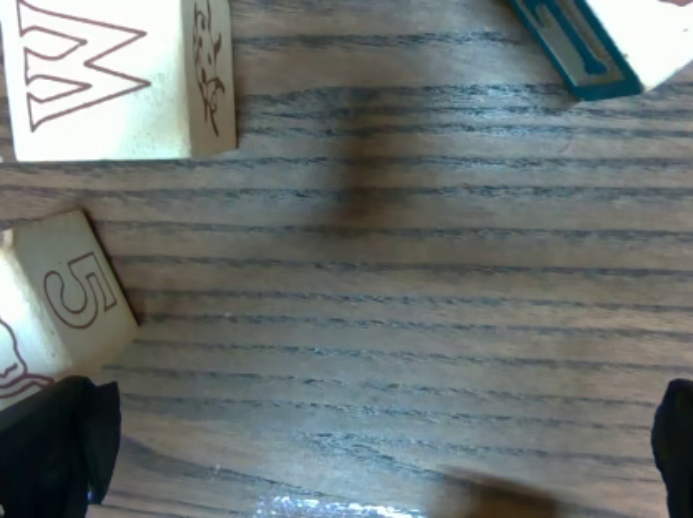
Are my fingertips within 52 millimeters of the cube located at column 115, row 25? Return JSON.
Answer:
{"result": false}
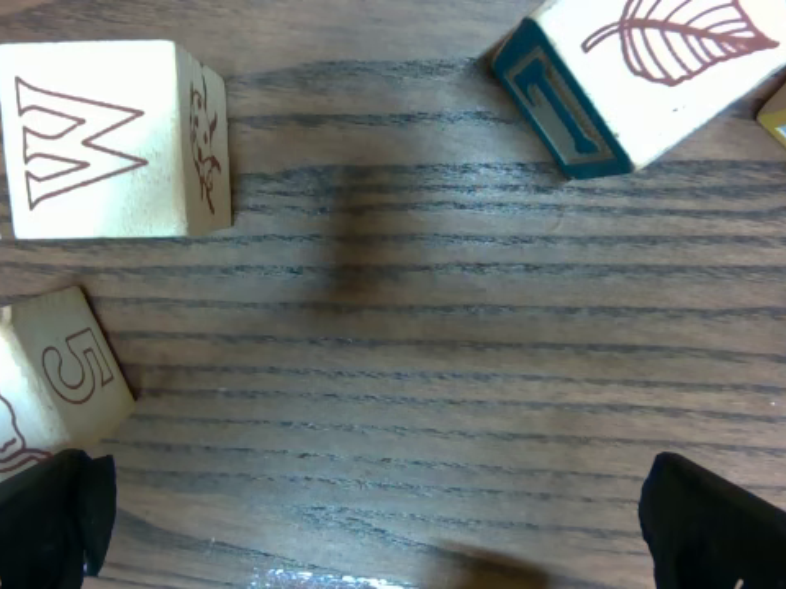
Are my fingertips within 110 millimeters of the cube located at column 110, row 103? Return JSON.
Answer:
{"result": true}
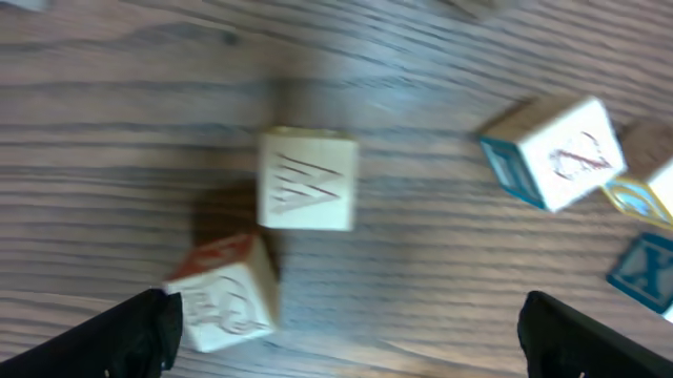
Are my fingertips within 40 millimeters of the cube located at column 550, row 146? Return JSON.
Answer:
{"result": false}
